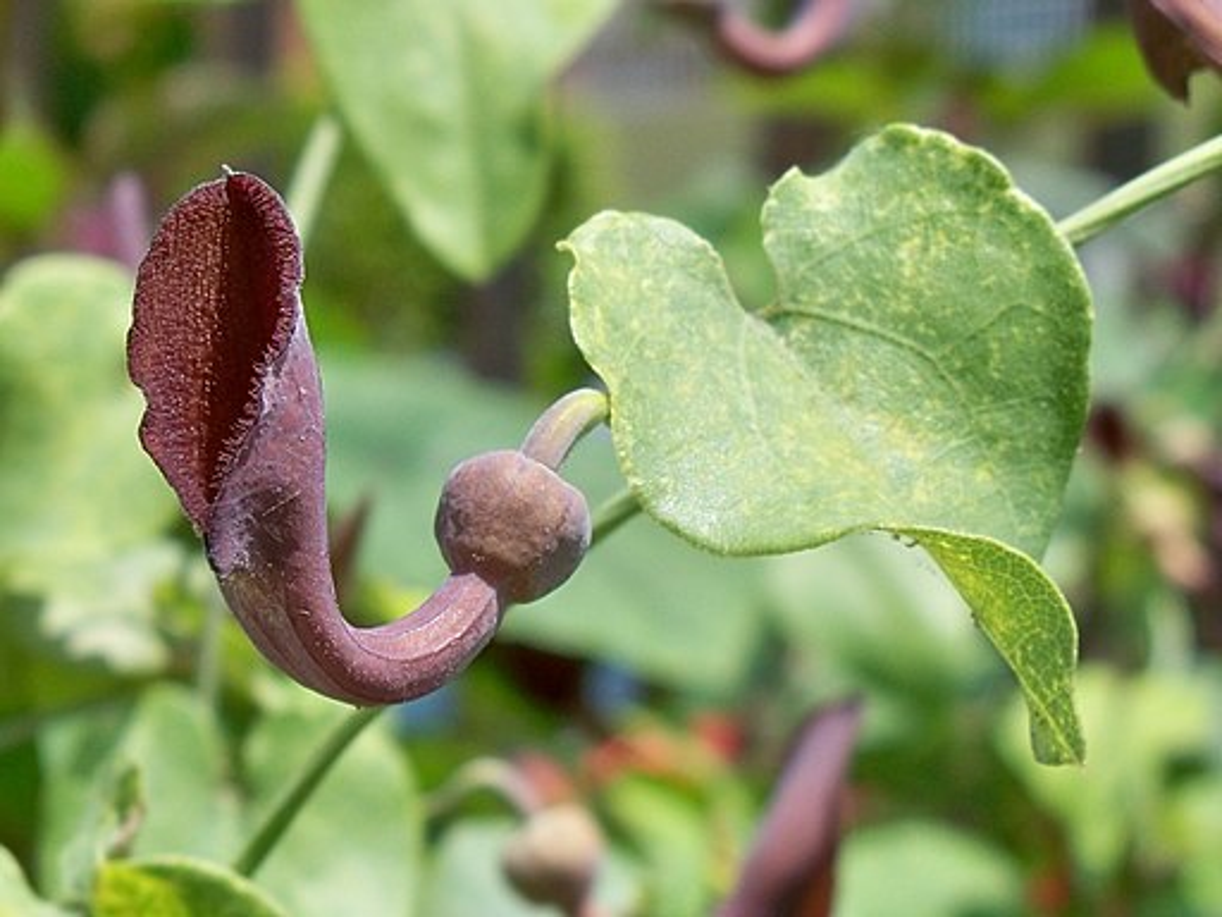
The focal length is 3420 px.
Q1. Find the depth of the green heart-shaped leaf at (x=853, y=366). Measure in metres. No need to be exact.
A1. around 0.20 metres

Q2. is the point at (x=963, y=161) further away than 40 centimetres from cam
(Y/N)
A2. N

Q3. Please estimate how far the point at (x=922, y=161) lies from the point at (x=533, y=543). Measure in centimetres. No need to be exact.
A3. around 4 centimetres

